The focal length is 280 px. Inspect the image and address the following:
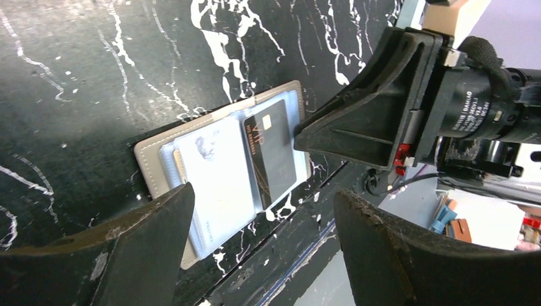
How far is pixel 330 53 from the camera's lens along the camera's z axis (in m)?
0.286

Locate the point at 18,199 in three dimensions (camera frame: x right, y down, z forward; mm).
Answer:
(-124, 22, 136)

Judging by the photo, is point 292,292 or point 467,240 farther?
point 467,240

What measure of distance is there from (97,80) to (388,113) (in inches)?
7.73

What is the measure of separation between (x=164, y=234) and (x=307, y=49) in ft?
0.712

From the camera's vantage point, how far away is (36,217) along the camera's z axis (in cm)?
14.3

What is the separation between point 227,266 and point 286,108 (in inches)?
5.94

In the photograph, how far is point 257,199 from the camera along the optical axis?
0.240 metres

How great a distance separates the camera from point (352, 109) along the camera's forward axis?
21.1 cm

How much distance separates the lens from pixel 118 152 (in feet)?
0.539

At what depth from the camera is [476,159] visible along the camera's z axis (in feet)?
1.177

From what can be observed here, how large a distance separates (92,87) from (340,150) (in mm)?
184

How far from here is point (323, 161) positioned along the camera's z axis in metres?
0.319

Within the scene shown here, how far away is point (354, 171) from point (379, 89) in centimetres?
20.2

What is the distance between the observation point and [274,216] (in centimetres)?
28.0

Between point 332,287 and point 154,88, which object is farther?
point 332,287

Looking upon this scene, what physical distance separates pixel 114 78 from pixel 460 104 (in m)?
0.227

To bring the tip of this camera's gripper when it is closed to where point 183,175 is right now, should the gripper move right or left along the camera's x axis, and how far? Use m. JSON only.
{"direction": "left", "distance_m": 0.052}

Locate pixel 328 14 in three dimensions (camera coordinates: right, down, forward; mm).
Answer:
(63, -140, 272)

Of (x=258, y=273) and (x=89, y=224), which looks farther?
(x=258, y=273)

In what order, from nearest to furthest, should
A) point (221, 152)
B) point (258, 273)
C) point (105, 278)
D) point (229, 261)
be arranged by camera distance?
point (105, 278), point (221, 152), point (229, 261), point (258, 273)

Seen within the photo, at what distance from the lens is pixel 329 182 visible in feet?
1.119

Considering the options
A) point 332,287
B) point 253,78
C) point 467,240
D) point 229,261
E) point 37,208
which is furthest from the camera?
point 467,240

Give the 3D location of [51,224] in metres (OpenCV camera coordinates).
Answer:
(-0.116, 0.037, 0.148)

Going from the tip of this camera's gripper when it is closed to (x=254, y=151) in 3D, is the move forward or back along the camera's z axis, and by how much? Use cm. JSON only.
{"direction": "forward", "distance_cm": 7.4}

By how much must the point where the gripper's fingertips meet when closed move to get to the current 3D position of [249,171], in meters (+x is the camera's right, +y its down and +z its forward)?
(-0.011, -0.005, 0.077)

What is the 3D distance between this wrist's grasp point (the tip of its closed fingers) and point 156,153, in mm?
73
